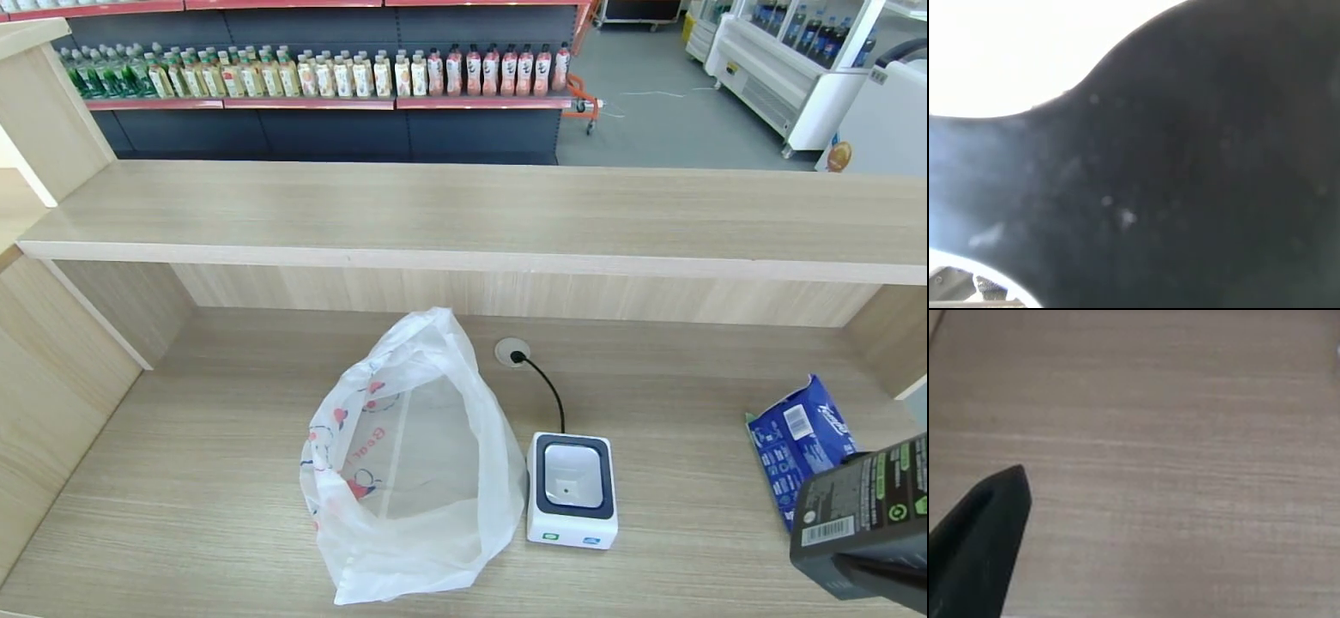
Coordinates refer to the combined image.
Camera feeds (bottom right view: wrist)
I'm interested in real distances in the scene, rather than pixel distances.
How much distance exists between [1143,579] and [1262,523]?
0.083 meters

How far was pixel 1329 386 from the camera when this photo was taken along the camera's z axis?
44.6cm

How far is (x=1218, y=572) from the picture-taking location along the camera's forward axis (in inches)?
14.38

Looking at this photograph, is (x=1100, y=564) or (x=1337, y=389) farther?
(x=1337, y=389)

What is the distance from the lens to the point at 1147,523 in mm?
389

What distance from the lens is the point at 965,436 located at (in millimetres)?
443

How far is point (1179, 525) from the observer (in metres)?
0.386

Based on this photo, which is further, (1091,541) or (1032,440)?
(1032,440)

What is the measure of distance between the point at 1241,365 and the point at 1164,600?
0.198 meters

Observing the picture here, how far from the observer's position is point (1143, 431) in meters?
0.433

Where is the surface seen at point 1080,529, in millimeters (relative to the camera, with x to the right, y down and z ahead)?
(-32, 42, 391)

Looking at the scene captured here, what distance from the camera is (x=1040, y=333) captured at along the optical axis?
19.66 inches

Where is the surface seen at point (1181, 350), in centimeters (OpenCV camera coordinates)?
(3.8, -8.5, 47.8)

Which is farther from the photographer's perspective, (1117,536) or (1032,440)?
(1032,440)

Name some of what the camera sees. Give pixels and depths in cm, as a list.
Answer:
- counter (1169,404): 44.7 cm

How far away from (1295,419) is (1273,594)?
13.6 centimetres

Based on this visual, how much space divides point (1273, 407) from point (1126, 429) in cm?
10.6

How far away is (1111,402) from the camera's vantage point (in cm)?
45.2
